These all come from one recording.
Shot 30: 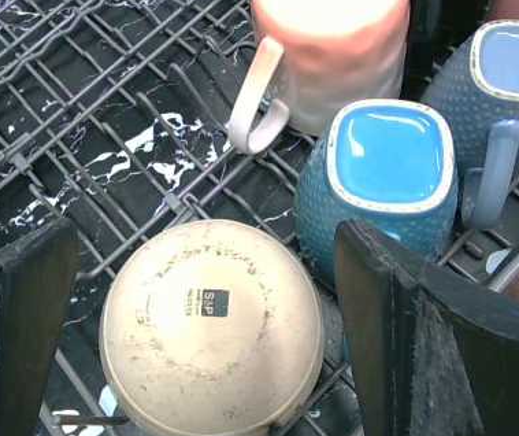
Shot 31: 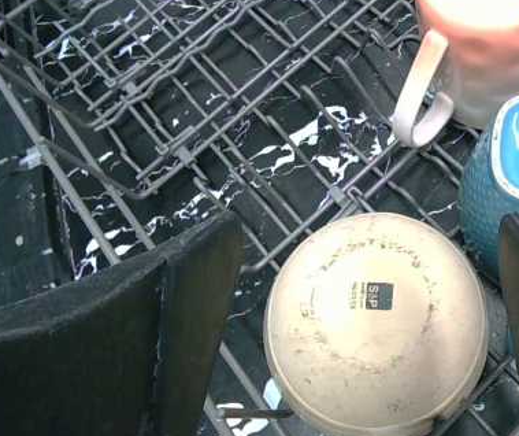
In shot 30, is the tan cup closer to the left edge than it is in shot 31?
Yes

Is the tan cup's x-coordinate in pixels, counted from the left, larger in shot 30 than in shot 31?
No

